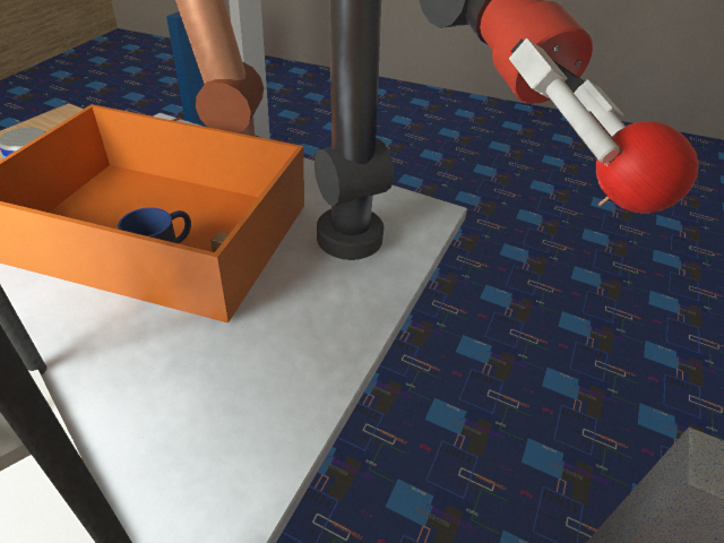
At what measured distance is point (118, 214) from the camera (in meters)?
0.881

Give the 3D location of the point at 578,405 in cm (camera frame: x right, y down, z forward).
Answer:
(71.3, 44.1, 170.6)

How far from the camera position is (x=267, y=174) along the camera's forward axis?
905 mm

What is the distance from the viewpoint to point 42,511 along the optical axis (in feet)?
1.674

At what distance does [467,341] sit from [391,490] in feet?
2.087

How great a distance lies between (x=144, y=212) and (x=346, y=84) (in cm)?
35.4

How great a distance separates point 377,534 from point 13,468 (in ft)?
3.415

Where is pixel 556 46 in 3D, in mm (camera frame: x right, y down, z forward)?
(157, -182, 420)

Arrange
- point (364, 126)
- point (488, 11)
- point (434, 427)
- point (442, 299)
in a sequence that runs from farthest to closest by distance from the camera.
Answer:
point (442, 299) → point (434, 427) → point (364, 126) → point (488, 11)

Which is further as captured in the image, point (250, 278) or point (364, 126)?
point (250, 278)

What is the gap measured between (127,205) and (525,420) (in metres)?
1.332

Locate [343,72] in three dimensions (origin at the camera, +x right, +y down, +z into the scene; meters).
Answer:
(-0.024, -0.256, 0.667)

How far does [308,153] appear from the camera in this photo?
2.817 meters

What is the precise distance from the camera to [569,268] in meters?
2.223

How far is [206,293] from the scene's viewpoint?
690 millimetres

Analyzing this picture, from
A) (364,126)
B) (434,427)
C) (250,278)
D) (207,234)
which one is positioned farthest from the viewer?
(434,427)

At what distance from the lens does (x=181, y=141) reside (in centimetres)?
91.1

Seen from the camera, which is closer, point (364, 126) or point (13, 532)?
point (13, 532)

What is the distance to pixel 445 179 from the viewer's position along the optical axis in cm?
270.2

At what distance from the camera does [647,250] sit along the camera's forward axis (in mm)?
2351

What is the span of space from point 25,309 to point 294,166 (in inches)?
17.20

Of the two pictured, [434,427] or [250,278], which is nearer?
[250,278]

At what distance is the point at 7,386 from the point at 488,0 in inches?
18.44
